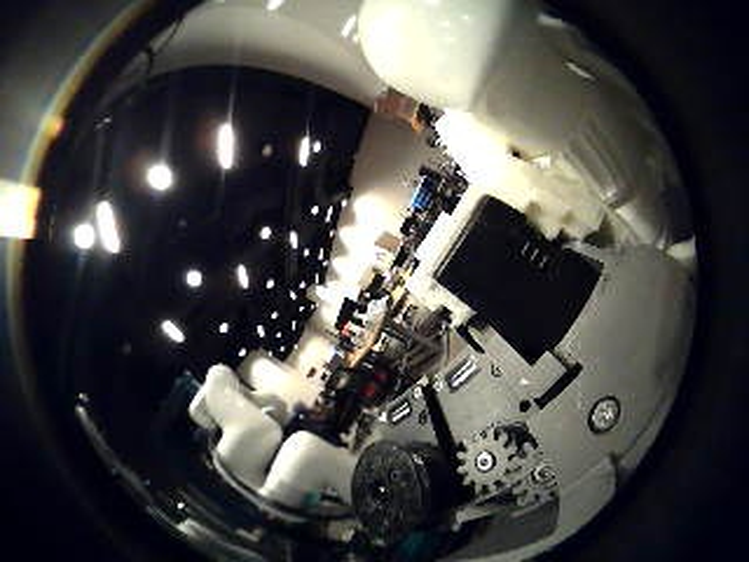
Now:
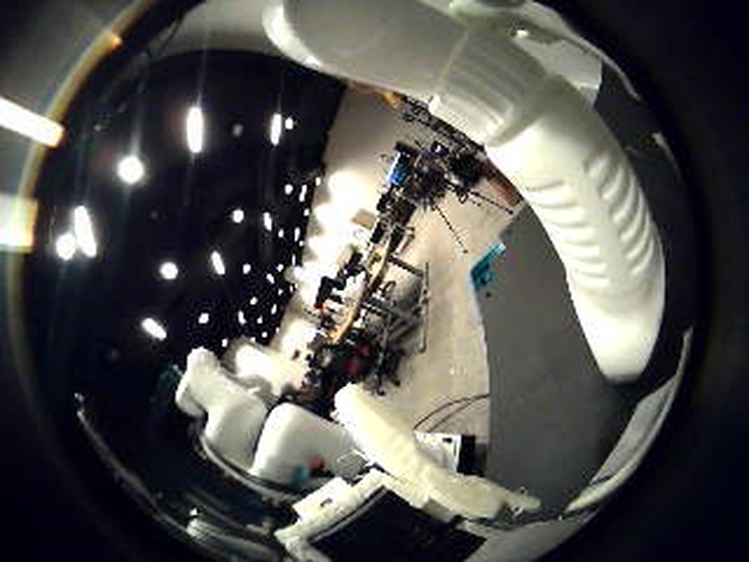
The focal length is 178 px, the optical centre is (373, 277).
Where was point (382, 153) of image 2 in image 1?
[407, 177]
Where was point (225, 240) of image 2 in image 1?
[251, 255]
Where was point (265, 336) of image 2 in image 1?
[283, 350]
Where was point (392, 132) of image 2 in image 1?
[416, 156]
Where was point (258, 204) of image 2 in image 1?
[285, 223]
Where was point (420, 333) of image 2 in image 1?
[440, 361]
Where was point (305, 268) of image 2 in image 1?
[327, 287]
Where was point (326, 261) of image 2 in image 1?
[348, 281]
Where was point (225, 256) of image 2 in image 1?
[250, 271]
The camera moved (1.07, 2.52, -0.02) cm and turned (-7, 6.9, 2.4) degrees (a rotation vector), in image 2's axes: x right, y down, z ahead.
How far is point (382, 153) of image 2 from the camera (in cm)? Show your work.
Same point in image 1: (407, 177)
Lens distortion: too large to triangulate
Estimated depth ~ 478.7 cm
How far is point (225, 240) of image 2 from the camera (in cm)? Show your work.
Same point in image 1: (251, 255)
Lens distortion: too large to triangulate
Estimated depth ~ 339.3 cm
